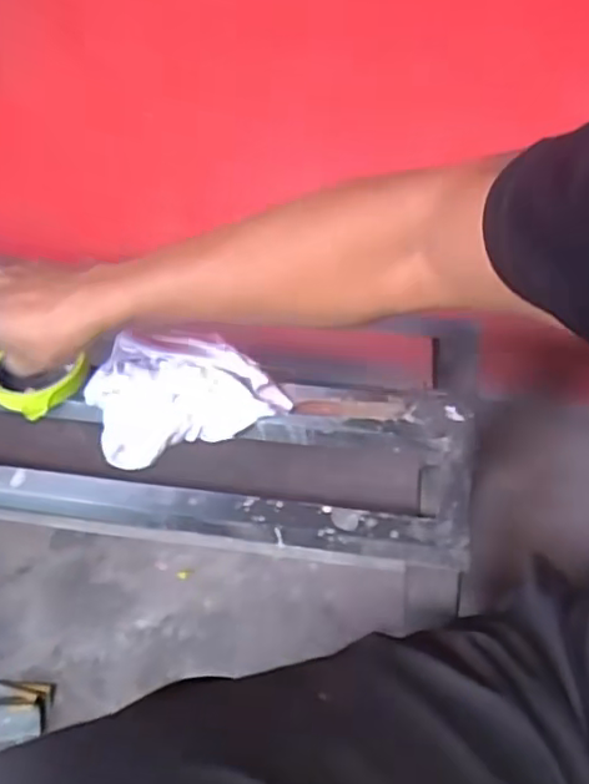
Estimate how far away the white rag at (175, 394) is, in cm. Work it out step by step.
Opposite edges: (84, 401), (292, 403)
Actual span ≈ 18.6 cm
Apparent span = √((292 - 84)² + (403 - 401)²) = 208 px
Focal length ≈ 720 px
Depth = focal length · actual span / apparent span = 720 · 18.6 / 208 = 64.4 cm
